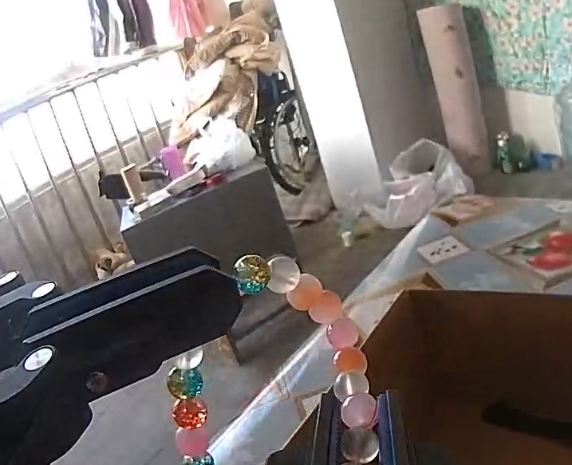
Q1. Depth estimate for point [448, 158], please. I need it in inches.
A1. Roughly 75.5 inches

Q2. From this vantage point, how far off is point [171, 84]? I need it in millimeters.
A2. Roughly 2476 millimeters

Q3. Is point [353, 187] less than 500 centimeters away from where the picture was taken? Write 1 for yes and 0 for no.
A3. 1

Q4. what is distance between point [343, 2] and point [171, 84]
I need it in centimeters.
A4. Roughly 110.9 centimeters

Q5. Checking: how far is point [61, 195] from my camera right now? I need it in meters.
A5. Roughly 2.366 meters

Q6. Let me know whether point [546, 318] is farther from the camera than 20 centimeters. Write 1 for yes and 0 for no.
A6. 1

